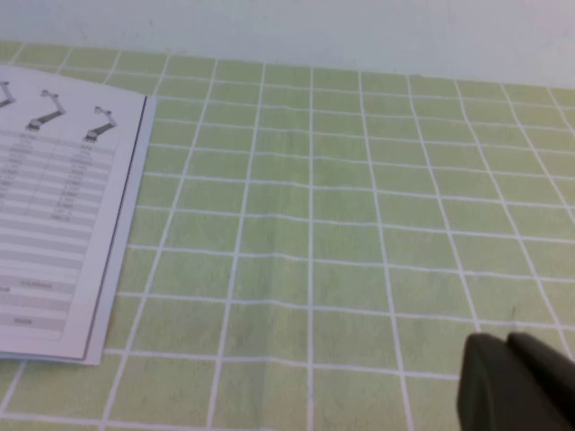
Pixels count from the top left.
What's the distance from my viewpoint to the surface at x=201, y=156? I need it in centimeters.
The depth is 43.0 centimeters.
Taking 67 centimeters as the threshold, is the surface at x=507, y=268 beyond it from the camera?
no
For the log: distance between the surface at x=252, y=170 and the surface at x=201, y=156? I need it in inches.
roughly 1.7 inches
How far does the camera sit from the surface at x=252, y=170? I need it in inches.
Around 16.6 inches.
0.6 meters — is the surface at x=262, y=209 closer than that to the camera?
yes
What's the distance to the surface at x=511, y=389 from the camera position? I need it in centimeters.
Its depth is about 9.1 centimeters.
